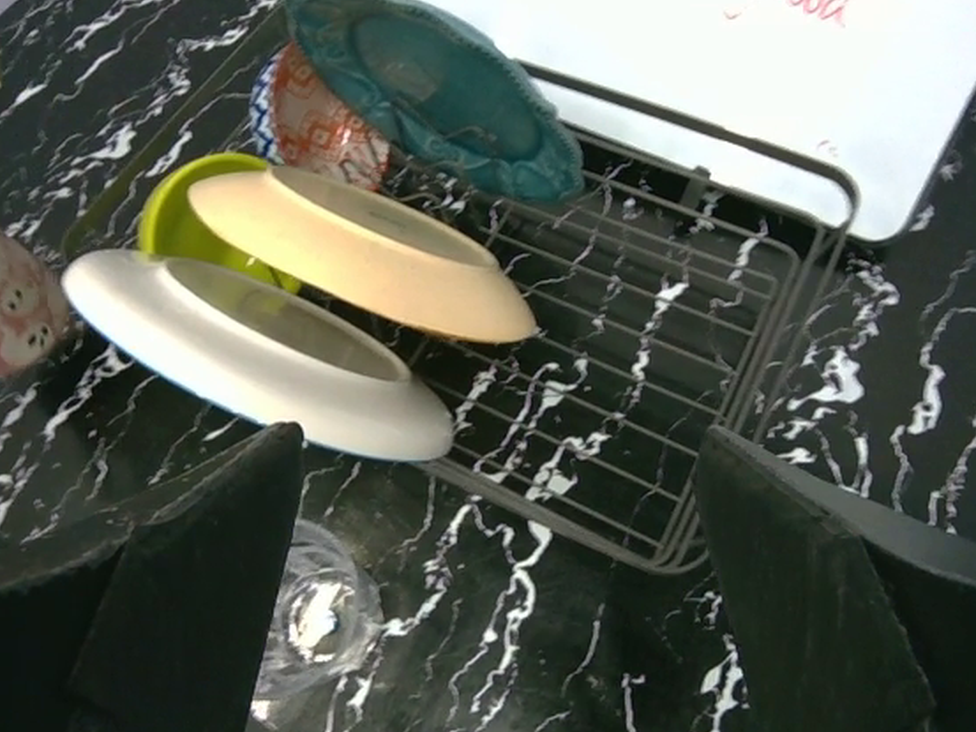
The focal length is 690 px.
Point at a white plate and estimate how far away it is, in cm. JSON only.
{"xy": [242, 343], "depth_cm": 28.3}
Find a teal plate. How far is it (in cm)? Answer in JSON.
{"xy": [415, 69], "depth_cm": 43.0}
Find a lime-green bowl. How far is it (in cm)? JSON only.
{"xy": [172, 231], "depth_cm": 40.3}
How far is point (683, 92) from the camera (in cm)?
49.5
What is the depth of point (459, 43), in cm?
34.9
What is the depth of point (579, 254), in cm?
50.7
